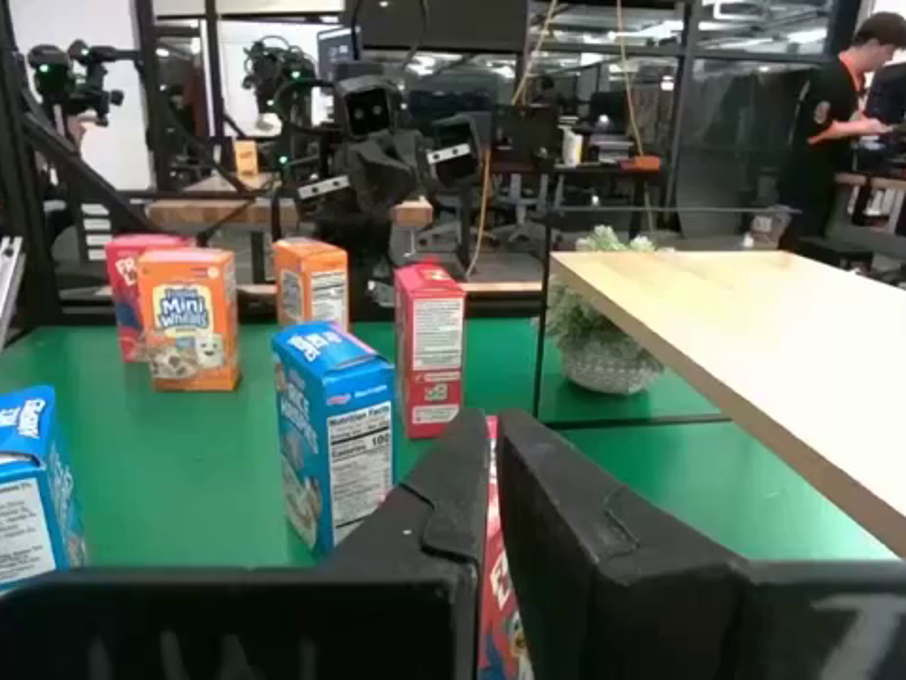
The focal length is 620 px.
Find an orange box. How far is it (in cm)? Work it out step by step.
Position in the image: (185, 276)
Edges: (184, 250), (193, 389)
Size in pixels = sqrt((193 - 184)^2 + (389 - 250)^2) = 139 px
True size ≈ 12.7 cm
Distance = focal length * true size / size in pixels = 620 * 12.7 / 139 = 56.6 cm
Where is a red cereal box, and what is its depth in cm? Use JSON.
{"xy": [429, 291], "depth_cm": 44.8}
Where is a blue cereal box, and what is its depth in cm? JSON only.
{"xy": [331, 371], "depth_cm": 28.9}
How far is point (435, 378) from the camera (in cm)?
47.0
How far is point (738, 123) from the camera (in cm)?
262.3
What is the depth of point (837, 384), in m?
0.23
